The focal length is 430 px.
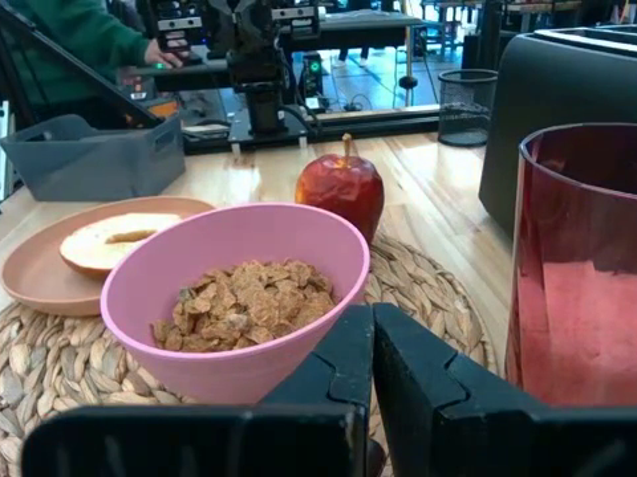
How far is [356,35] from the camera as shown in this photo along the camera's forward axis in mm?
1122

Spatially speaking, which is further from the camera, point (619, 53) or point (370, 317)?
point (619, 53)

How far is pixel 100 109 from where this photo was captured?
68.0 centimetres

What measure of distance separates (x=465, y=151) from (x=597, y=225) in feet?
1.690

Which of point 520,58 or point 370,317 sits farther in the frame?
point 520,58

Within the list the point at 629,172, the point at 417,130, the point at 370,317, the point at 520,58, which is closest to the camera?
the point at 370,317

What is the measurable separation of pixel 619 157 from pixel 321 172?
0.679ft

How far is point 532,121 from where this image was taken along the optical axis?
324 mm

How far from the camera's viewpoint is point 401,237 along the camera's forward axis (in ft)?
1.383

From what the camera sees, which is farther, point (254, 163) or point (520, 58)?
point (254, 163)

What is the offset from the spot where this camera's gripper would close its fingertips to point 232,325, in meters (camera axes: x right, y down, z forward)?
(-0.068, 0.035, 0.162)

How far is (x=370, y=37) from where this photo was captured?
3.719ft

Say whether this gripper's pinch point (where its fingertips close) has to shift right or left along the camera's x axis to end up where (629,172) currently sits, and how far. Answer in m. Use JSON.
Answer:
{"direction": "right", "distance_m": 0.141}

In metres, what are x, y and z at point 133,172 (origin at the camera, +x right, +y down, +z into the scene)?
(-0.236, -0.084, 0.557)

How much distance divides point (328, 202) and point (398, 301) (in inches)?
3.82

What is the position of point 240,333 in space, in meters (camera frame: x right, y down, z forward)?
(-0.048, 0.059, 0.269)

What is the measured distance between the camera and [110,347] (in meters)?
0.315

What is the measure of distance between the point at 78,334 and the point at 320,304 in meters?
0.191

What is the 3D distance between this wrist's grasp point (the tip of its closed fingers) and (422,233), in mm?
332

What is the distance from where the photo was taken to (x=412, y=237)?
42.1cm

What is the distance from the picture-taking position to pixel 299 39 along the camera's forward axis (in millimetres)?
513

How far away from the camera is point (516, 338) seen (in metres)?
0.212

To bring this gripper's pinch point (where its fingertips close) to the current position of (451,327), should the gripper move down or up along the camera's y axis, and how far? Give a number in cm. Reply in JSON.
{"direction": "down", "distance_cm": 4.7}

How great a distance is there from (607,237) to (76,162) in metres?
0.579

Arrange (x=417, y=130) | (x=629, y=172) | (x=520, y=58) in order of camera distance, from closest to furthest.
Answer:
1. (x=629, y=172)
2. (x=520, y=58)
3. (x=417, y=130)

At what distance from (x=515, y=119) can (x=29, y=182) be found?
575 mm

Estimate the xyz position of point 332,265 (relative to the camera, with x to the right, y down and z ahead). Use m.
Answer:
(0.010, 0.019, 0.298)
